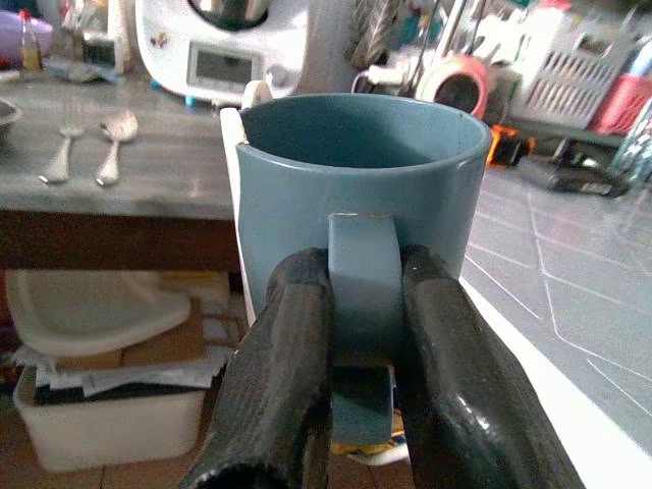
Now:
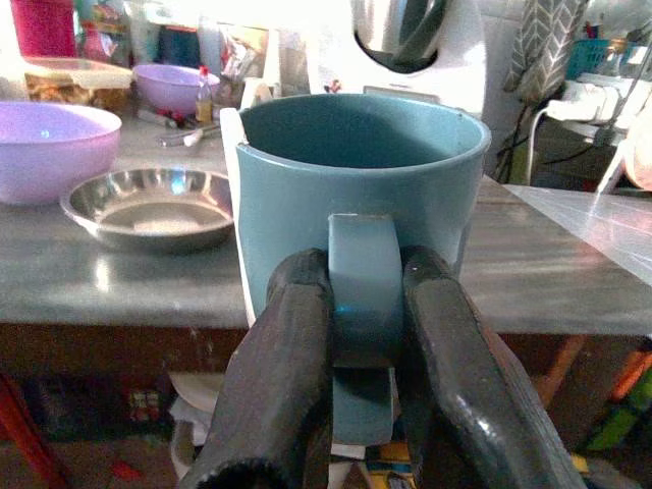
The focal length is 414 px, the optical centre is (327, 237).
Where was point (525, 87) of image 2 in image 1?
[356, 54]
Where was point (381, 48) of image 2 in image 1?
[211, 6]
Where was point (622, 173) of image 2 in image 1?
hidden
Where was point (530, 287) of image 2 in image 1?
hidden
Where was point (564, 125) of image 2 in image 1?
[383, 88]
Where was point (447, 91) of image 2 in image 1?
[274, 50]
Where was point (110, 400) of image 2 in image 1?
out of view
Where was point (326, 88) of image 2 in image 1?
[153, 41]
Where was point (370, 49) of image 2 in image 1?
[199, 6]
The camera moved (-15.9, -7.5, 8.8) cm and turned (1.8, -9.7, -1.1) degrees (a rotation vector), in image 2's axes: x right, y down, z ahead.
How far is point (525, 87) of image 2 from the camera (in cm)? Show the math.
Same point in image 1: (356, 54)
Lens distortion: small
Without the rotation = (356, 54) rotated by (-1.8, 9.7, 1.1) degrees = (431, 66)
Parallax in x = 431 − 525 = -94 px
Pixels from centre = 431 − 327 = 104 px
Depth = (focal length × move right − pixels from centre × move ahead) / parallax = (414 × (-15.9) − 104 × 8.8) / (-94) = (-6582.6 − 915.2) / (-94) = -7497.8 / (-94) = 79.8 cm
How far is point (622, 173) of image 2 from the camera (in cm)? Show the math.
Same point in image 1: hidden, so can't triangulate
Depth ≈ 64.3 cm
